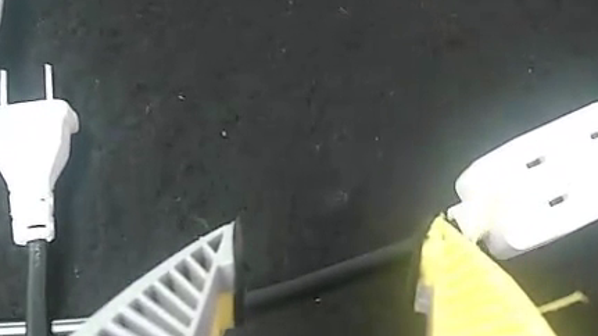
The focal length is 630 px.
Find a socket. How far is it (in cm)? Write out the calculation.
Position in the image: (561, 178)
Edges: (523, 134), (571, 232)
Apparent size = √((571 - 523)² + (232 - 134)²) = 109 px
True size ≈ 3.0 cm
Depth = focal length × true size / apparent size = 630 × 3.0 / 109 = 17.3 cm
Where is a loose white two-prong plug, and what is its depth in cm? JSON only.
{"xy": [27, 142], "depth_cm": 17.6}
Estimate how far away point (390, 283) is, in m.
0.182
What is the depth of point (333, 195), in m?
0.192
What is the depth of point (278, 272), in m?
0.180
